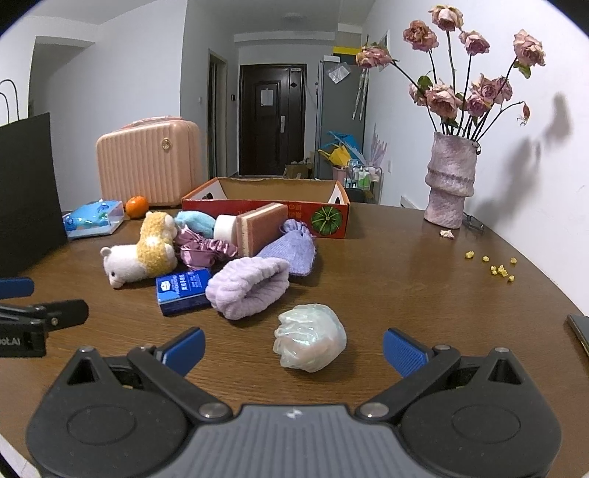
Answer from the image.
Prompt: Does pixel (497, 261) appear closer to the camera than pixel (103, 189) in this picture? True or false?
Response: True.

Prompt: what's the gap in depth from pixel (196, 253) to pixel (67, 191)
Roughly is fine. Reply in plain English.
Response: Estimated 237 cm.

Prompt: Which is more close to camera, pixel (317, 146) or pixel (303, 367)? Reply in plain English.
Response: Closer: pixel (303, 367)

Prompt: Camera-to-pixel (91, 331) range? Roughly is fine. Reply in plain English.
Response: 26 cm or so.

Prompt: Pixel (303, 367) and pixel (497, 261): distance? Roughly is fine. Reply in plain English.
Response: I get 50 cm.

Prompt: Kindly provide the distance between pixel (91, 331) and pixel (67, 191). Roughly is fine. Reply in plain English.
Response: About 400 cm, straight-line.

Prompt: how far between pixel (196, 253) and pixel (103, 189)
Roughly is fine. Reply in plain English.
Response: Somewhere around 54 cm.

